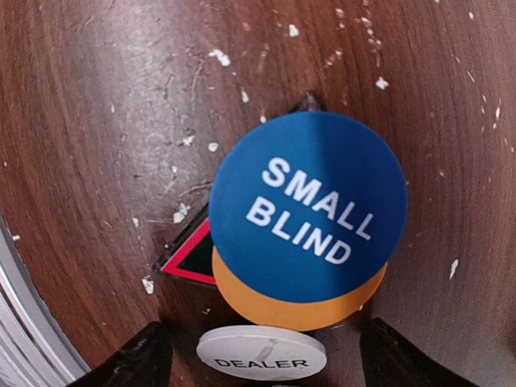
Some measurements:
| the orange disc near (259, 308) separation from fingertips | 0.029 m. |
